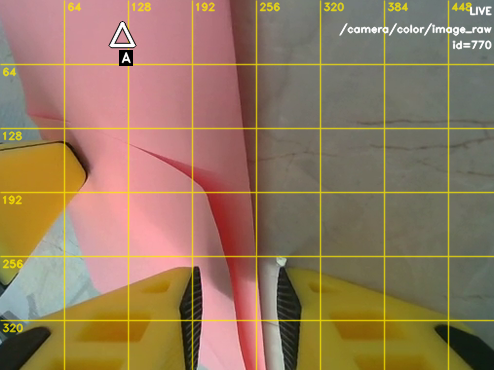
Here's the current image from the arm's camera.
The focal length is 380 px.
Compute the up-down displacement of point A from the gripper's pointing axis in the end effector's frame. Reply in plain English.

In the gripper's own frame, point A's up/down displacement from the approach line is 2.2 inches up.

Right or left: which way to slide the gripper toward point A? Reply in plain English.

The lateral correction needed for point A is to the left.

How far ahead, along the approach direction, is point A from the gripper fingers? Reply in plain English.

The gripper's remaining advance to be level with point A is 0.9 inches.

